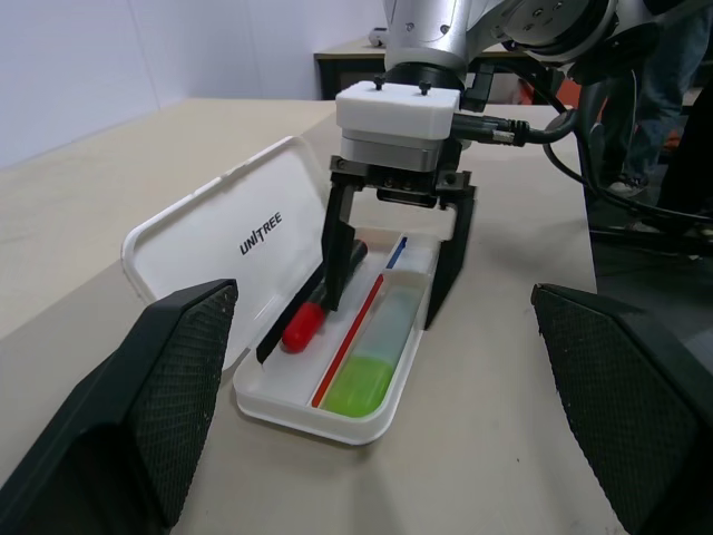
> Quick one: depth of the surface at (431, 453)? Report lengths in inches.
~7.8 inches
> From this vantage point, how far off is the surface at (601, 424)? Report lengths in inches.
~3.0 inches
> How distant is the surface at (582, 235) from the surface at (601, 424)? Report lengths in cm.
~32.5 centimeters
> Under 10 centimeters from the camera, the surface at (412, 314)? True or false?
false
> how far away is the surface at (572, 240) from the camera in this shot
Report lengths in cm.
~35.6 centimeters
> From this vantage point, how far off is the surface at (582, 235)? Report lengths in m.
~0.360 meters
